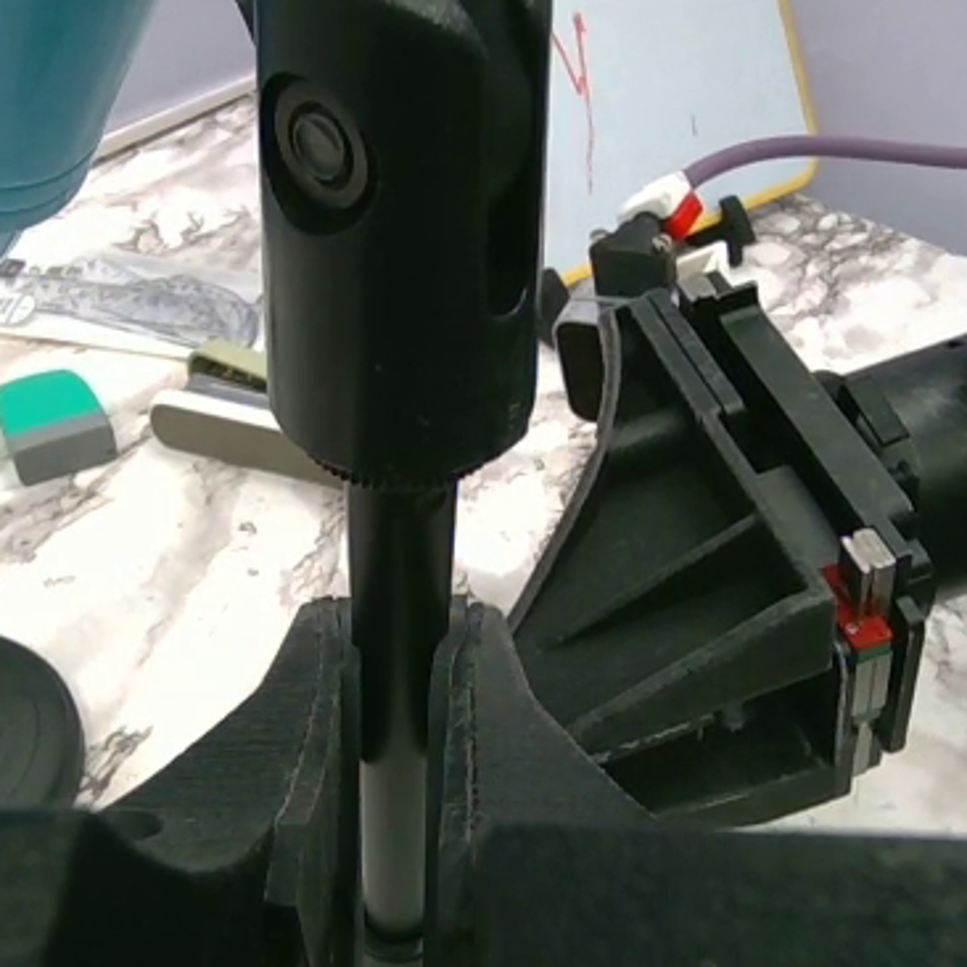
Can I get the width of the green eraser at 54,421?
42mm.
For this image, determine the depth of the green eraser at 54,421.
452mm.
